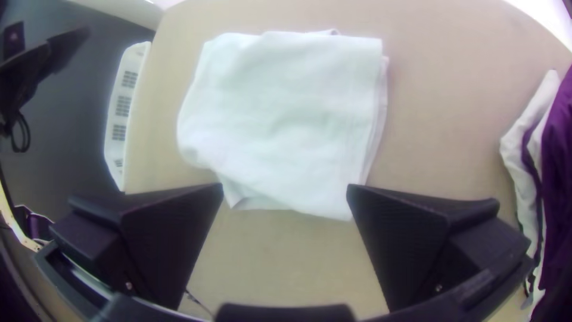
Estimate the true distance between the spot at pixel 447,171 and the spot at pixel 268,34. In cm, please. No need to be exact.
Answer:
25 centimeters.
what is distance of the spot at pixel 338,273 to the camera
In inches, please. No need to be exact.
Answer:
9 inches.
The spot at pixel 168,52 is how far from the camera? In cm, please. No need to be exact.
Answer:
45 centimeters.
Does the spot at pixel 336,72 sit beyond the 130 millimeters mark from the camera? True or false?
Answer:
True.
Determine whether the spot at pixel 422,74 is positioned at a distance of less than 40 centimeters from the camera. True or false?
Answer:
True.
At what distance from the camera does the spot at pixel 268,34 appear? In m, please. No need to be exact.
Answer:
0.19 meters.
